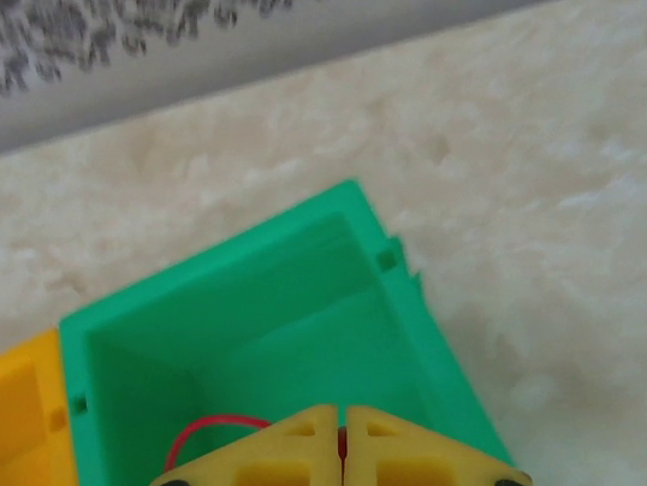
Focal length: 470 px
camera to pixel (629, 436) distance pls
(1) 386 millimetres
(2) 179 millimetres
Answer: (2) 179 millimetres
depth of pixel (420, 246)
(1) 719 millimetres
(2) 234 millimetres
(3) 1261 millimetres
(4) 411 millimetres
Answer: (2) 234 millimetres
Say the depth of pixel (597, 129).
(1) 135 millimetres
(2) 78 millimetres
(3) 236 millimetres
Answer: (3) 236 millimetres
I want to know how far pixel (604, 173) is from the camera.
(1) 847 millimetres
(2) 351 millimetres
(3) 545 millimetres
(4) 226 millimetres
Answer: (4) 226 millimetres
